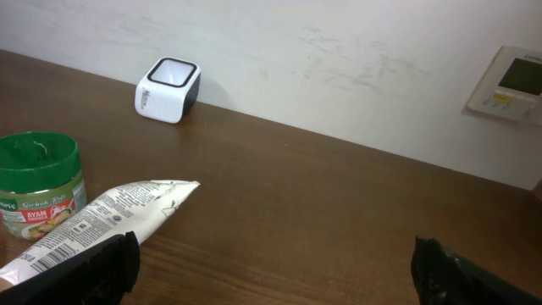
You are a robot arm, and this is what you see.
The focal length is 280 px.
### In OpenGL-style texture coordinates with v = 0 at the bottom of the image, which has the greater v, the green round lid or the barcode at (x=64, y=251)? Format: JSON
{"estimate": "the green round lid"}

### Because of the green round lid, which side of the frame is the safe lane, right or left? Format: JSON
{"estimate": "right"}

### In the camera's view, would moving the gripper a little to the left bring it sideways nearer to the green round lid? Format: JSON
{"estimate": "yes"}

